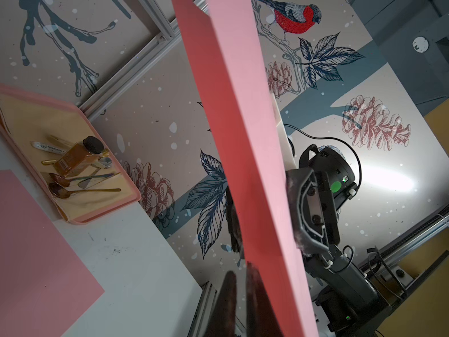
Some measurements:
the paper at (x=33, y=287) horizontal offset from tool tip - 33.4 cm to the left.
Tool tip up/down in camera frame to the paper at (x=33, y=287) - Down.
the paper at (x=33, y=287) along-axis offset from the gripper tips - 13.3 cm.
